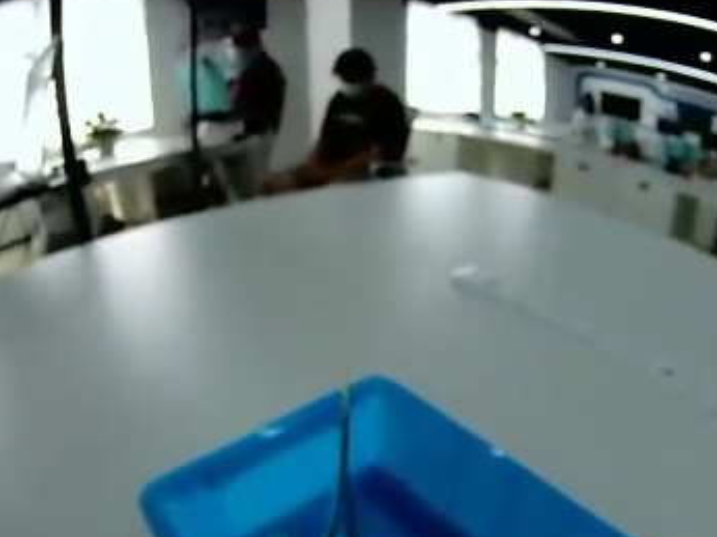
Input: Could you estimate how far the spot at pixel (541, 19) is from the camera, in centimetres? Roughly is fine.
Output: The spot at pixel (541, 19) sits about 482 cm away.
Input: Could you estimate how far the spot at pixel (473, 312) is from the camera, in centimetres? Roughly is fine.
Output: The spot at pixel (473, 312) sits about 39 cm away.
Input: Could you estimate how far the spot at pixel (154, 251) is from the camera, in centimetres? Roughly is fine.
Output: The spot at pixel (154, 251) sits about 54 cm away.
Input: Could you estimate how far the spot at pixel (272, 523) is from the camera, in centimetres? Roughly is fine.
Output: The spot at pixel (272, 523) sits about 17 cm away.
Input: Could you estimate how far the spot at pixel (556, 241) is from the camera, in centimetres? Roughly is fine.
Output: The spot at pixel (556, 241) sits about 60 cm away.
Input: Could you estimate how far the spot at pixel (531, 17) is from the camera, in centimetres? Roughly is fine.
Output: The spot at pixel (531, 17) sits about 476 cm away.
